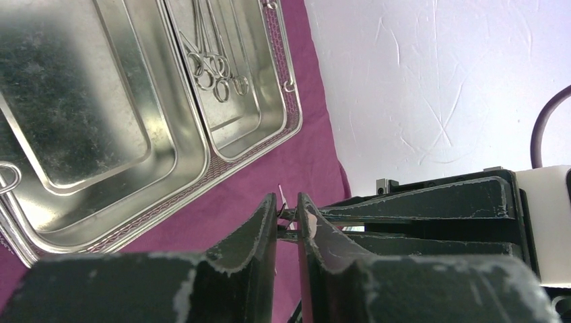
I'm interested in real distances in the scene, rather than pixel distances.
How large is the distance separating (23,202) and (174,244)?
143 mm

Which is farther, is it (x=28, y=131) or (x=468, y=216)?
(x=28, y=131)

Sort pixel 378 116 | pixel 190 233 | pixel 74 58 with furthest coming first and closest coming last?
pixel 378 116, pixel 190 233, pixel 74 58

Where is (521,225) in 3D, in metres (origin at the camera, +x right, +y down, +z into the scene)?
(0.115, 0.032, 0.144)

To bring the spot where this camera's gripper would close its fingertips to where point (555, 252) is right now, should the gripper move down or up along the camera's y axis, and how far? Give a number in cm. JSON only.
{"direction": "down", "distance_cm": 2.7}

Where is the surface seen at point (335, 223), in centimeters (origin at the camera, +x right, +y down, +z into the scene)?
(2.7, 3.6, 17.3)

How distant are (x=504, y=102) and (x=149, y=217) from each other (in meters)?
0.628

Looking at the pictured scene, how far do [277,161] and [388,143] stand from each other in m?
0.329

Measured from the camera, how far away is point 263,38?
1.322 ft

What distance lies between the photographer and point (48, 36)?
22.0 centimetres

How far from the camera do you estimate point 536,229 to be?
0.495 ft

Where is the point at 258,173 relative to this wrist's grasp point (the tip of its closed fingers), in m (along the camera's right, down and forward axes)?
(-0.047, -0.001, 0.301)

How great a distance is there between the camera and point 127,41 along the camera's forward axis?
271 mm

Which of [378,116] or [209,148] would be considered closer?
[209,148]

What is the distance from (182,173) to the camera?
306mm

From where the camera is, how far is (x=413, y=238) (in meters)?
0.159

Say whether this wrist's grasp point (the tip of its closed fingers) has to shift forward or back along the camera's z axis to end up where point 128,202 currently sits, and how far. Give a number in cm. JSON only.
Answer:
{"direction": "forward", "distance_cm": 12.2}

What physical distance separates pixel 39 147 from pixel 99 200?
0.200 ft

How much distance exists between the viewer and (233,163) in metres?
0.320

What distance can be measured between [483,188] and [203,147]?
24.2 cm

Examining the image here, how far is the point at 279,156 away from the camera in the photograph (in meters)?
0.503

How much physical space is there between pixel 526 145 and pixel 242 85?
55.9 cm

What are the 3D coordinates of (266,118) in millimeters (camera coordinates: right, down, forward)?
(-35, -67, 439)

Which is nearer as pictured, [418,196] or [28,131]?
[418,196]

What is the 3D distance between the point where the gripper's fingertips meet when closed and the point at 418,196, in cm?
7.6

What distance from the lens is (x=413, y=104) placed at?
24.57 inches

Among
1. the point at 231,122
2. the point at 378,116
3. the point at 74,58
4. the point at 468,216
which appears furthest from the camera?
the point at 378,116
